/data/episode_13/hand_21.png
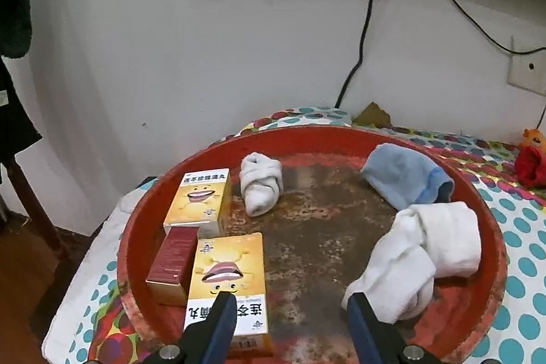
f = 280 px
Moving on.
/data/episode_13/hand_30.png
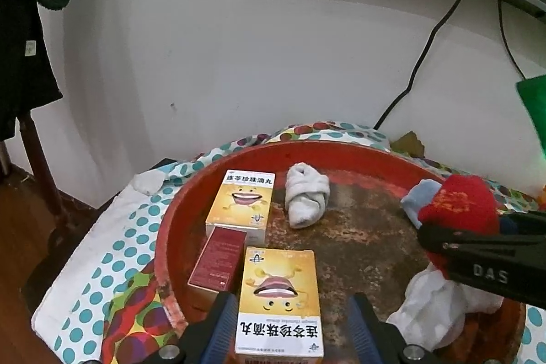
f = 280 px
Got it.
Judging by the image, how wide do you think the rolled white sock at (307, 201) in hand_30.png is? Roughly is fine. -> I'd say 4 cm.
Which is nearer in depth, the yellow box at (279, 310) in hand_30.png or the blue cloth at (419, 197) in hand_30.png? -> The yellow box sits closer.
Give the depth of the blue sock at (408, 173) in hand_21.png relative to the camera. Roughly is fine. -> 25 cm.
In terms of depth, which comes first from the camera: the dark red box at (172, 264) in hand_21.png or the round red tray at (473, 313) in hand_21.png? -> The round red tray is closer.
